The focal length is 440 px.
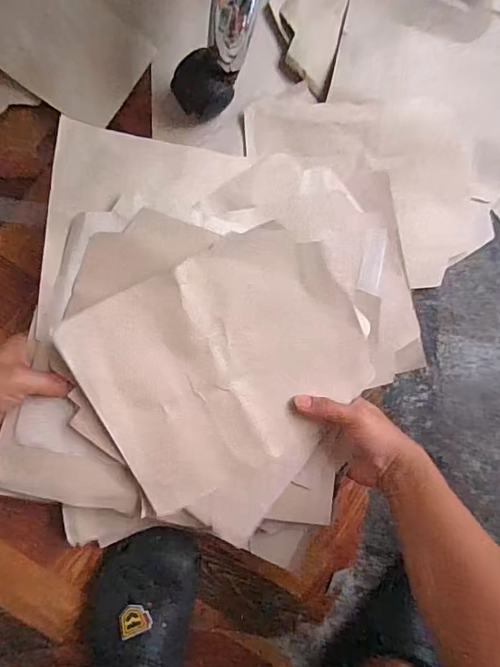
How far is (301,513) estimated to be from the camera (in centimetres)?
46.2

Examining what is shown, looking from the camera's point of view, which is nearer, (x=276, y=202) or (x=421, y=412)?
(x=276, y=202)

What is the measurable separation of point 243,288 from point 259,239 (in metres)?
0.046

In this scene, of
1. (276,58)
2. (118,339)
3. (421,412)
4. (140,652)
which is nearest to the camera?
(118,339)

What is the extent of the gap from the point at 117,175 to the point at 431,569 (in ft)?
1.486

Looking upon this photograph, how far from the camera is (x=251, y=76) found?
519 mm

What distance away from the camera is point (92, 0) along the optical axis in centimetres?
47.8

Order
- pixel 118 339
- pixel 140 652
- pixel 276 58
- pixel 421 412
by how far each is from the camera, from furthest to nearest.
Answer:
1. pixel 421 412
2. pixel 276 58
3. pixel 140 652
4. pixel 118 339

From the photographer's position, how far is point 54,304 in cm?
39.7

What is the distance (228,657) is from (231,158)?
0.603m

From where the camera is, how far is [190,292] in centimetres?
39.9

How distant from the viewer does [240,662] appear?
0.540 m

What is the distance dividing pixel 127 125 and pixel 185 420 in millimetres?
336

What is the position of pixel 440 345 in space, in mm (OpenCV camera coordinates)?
(237, 17, 581)

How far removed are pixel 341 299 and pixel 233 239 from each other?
12.1cm

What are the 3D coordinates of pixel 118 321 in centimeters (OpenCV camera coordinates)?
(-11.9, -1.0, 38.4)

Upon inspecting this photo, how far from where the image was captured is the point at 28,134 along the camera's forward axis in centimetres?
47.0

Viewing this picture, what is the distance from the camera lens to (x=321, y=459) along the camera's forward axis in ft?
1.520

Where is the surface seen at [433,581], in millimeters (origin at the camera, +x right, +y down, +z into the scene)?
(146, 201, 359)

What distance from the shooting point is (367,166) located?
20.51 inches

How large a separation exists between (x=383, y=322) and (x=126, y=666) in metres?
0.471

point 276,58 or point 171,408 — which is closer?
point 171,408

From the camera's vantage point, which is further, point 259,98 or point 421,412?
point 421,412
